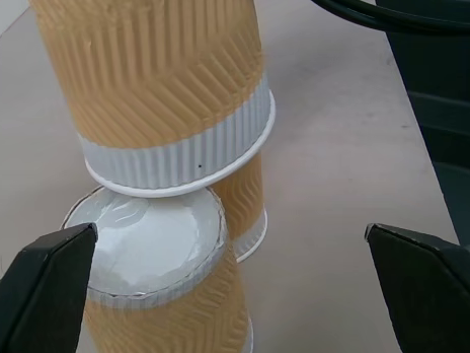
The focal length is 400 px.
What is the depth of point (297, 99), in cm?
30.5
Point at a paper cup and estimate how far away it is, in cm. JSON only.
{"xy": [154, 49], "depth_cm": 9.7}
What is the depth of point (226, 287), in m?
0.129
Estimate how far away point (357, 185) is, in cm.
23.9
